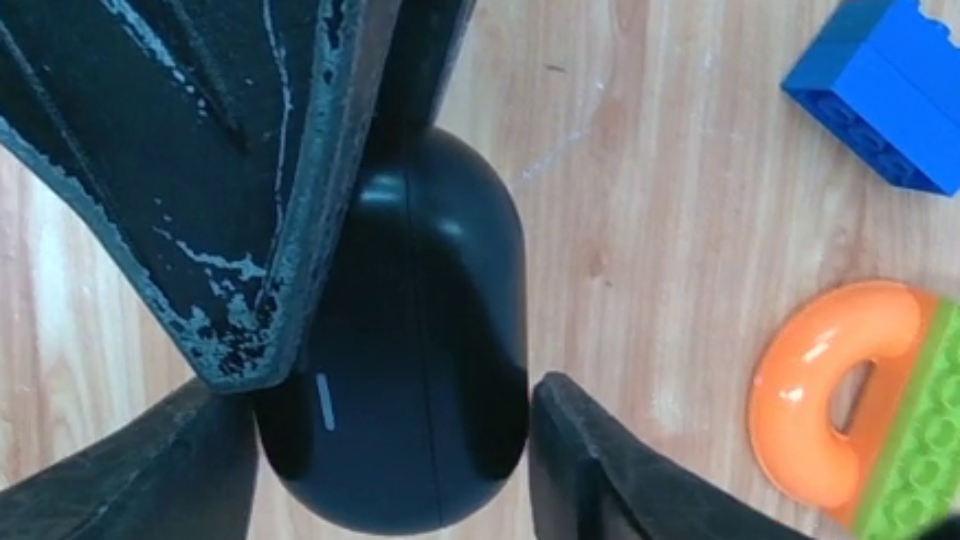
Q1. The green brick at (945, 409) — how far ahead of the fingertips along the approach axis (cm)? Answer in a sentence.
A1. Moving straight along its axis, the tool tip reaches the level of the green brick at (945, 409) after 10.2 centimeters.

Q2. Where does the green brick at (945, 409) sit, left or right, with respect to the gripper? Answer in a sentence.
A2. To bring the tool in line with the green brick at (945, 409), nudge it right.

